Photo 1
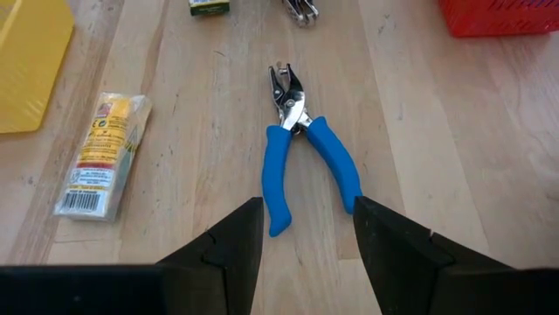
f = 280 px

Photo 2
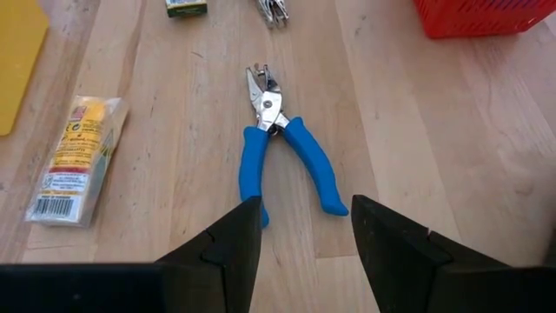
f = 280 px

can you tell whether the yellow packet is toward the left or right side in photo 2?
left

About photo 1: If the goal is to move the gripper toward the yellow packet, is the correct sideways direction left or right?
left

